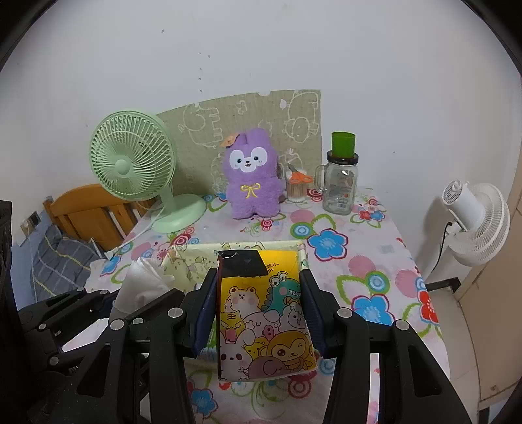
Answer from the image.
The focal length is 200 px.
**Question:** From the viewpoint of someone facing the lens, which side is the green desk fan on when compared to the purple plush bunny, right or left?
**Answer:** right

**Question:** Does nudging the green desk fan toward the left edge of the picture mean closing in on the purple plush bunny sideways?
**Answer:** no

